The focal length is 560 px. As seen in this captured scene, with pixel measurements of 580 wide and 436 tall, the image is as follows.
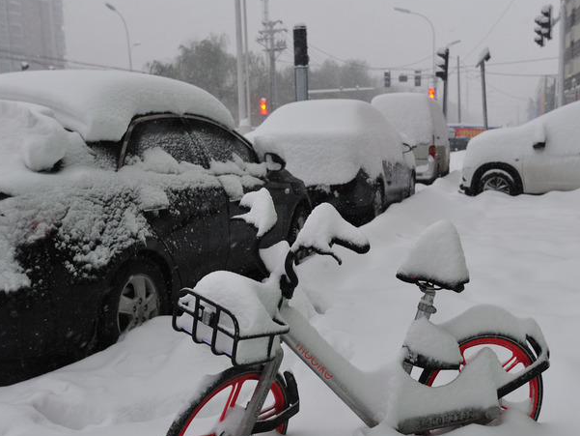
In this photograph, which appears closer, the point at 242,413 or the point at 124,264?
the point at 242,413

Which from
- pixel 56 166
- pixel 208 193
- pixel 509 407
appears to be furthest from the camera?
pixel 208 193

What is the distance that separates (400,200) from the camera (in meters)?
8.17

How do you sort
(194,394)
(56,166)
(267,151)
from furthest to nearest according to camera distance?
1. (267,151)
2. (56,166)
3. (194,394)

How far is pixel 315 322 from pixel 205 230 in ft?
3.08

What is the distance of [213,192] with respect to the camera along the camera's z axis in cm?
391

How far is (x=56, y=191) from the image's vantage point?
278 centimetres

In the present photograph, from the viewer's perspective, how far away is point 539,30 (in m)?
17.3

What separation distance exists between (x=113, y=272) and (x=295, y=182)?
8.38 feet

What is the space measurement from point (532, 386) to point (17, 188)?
94.6 inches

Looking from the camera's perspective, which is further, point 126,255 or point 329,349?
point 126,255

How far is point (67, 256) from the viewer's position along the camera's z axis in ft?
9.01

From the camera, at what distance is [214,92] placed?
1466 inches

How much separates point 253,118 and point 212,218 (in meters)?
44.3

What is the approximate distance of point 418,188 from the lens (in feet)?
36.8

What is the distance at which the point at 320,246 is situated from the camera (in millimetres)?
1820

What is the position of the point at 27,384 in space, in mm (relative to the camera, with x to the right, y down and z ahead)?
(-1200, 762, 2644)

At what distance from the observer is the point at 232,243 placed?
4049mm

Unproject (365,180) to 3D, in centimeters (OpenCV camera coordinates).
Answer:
(89, -44, 658)

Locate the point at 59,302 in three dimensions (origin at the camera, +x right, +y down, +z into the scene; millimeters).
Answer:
(-1080, 396, 2713)

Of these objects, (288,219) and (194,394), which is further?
(288,219)

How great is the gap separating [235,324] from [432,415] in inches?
33.6

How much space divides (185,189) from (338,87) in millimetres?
63622
